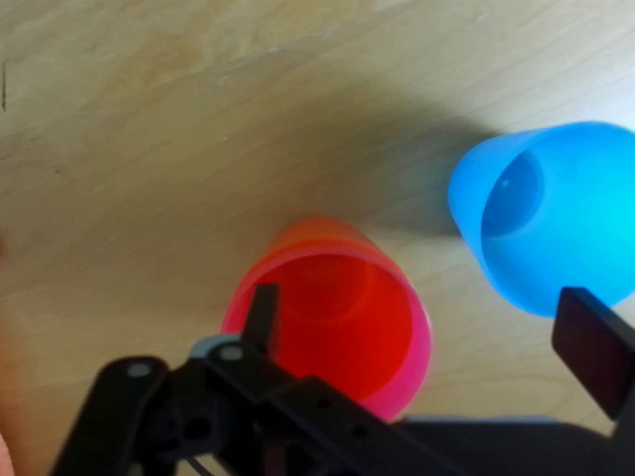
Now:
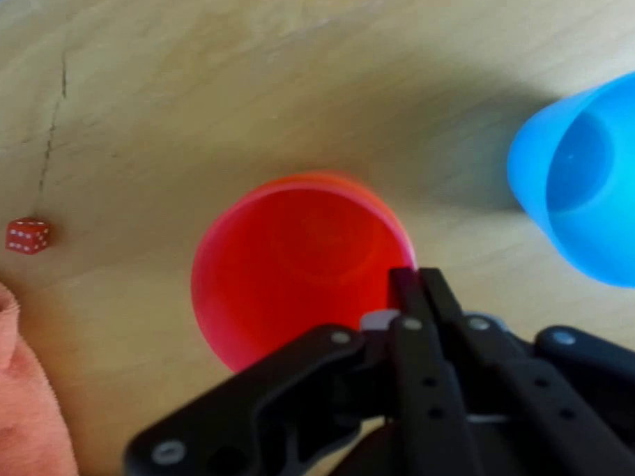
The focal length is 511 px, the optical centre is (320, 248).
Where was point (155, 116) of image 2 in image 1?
[101, 133]
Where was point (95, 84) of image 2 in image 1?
[38, 99]
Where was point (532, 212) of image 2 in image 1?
[468, 238]
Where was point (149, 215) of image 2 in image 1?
[95, 232]
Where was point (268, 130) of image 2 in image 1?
[218, 152]
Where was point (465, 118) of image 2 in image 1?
[410, 147]
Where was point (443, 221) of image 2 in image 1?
[387, 244]
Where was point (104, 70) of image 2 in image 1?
[47, 85]
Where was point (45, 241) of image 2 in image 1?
out of view
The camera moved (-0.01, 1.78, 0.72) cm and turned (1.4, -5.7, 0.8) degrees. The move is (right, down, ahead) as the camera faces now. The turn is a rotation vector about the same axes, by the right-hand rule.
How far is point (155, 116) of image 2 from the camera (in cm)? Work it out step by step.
Same point in image 1: (101, 133)
Lens distortion: small
With the camera's turn undone = (101, 133) rotated by (-1.4, 5.7, -0.8) degrees = (158, 153)
Disparity in y = 153 - 116 = 37 px
Pixels from centre = 153 - 248 = -95 px
Depth = (focal length * move down - pixels from centre * move ahead) / disparity = (511 * 1.78 - (-95) * 0.72) / 37 = (909.58 - (-68.4)) / 37 = 977.98 / 37 = 26.4 cm
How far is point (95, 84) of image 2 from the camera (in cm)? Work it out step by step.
Same point in image 1: (38, 99)
Lens distortion: small
With the camera's turn undone = (38, 99) rotated by (-1.4, 5.7, -0.8) degrees = (101, 123)
Disparity in y = 123 - 84 = 39 px
Pixels from centre = 123 - 248 = -125 px
Depth = (focal length * move down - pixels from centre * move ahead) / disparity = (511 * 1.78 - (-125) * 0.72) / 39 = (909.58 - (-90)) / 39 = 999.58 / 39 = 25.6 cm
